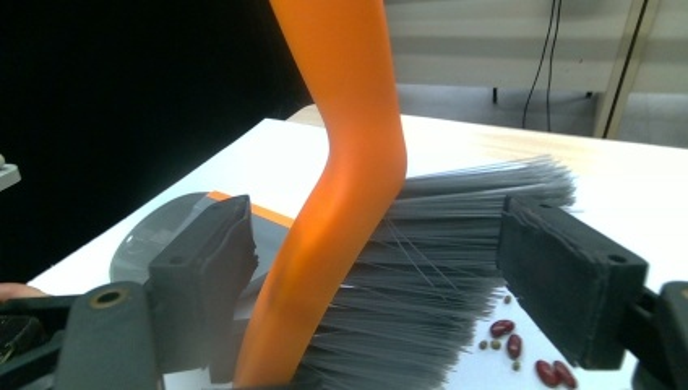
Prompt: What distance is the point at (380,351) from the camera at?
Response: 9.5 centimeters

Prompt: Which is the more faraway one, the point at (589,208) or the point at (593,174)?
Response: the point at (593,174)

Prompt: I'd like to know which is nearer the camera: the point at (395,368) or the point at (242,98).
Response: the point at (395,368)

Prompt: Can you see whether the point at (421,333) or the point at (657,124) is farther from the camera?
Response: the point at (657,124)

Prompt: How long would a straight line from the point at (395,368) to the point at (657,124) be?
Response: 180.4 centimeters

